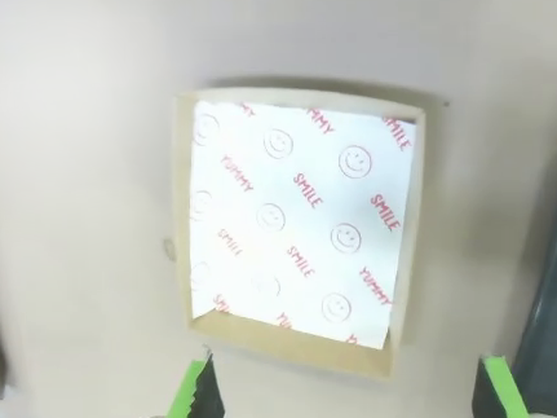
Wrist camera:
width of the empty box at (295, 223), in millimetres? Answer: Roughly 135mm
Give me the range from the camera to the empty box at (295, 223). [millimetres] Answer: Roughly 266mm
